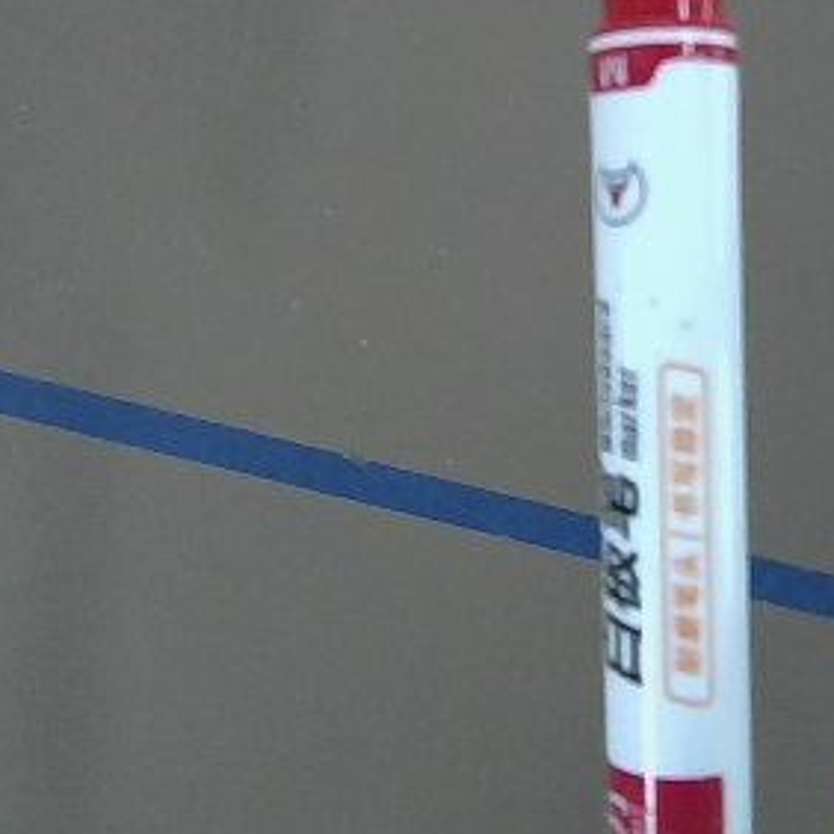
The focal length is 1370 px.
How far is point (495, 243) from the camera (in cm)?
31.6
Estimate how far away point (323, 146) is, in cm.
31.6
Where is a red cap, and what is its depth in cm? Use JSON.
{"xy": [649, 1], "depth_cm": 12.2}
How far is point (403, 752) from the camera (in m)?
0.324
